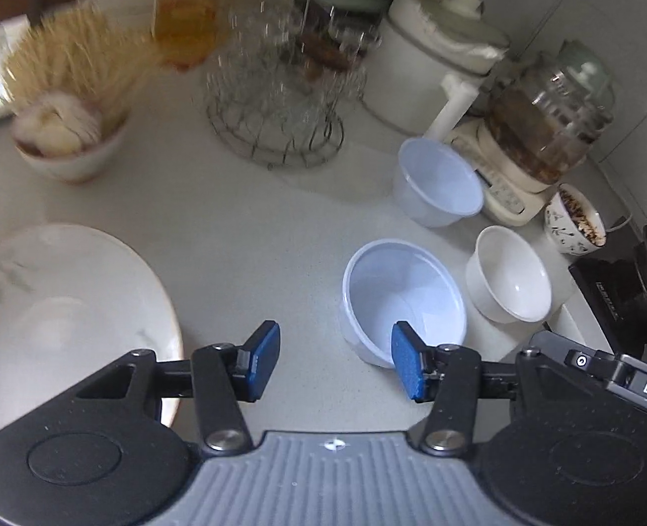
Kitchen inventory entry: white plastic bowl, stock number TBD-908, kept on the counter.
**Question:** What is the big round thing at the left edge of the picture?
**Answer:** It is a large white dish with a faint marbled pattern.

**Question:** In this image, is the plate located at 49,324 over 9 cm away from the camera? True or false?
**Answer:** true

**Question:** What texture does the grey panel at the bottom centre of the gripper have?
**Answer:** Ridged

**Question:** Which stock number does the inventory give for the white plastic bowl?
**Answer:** TBD-908

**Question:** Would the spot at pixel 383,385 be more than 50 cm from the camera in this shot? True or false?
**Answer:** false

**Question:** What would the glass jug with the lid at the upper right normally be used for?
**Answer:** Heating water or brewing tea

